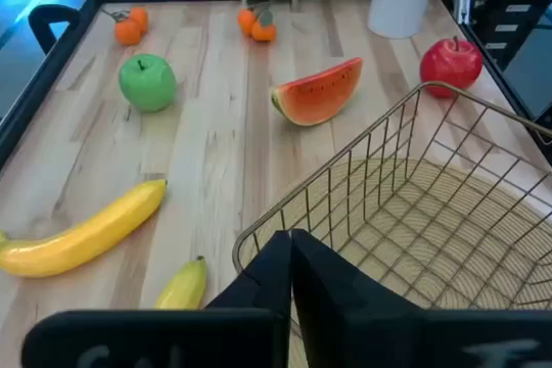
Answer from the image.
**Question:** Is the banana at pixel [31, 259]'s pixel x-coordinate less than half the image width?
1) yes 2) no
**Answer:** 1

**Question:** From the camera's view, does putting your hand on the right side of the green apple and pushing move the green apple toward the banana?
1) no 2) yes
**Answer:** 2

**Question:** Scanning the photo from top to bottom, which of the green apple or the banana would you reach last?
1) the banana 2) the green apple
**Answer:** 1

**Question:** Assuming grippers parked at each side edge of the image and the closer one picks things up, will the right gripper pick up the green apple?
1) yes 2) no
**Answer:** 2

